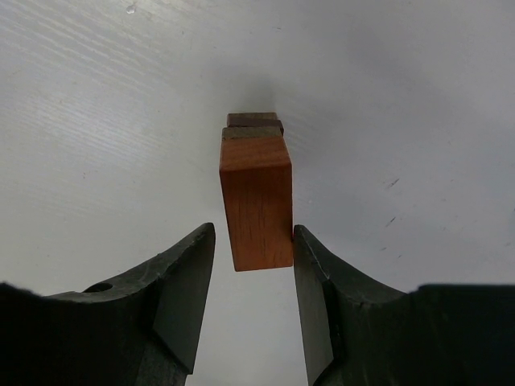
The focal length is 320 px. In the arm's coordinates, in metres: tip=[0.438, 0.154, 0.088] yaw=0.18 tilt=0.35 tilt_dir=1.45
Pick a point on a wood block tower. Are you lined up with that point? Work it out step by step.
Wood block tower: pixel (256, 201)
Spot straight below the gripper: (252, 231)
Error right in the picture ≈ 0.001 m
Error up in the picture ≈ 0.019 m
Picture right, in the arm's axes = (cos(yaw), sin(yaw)) = (cos(0.18), sin(0.18)) = (0.984, 0.179)
Picture up, in the arm's axes = (-sin(yaw), cos(yaw)) = (-0.179, 0.984)
Move = error right × picture right + error up × picture up = 0.001 × (0.984, 0.179) + 0.019 × (-0.179, 0.984) = (-0.002, 0.019) m
Target = tip + move = (0.438, 0.154) + (-0.002, 0.019) = (0.436, 0.173) m
Distance to move = √((-0.002)² + 0.019²) = 0.019 m
Lined up (within 0.02 m)? 0.019 < 0.02, so yes
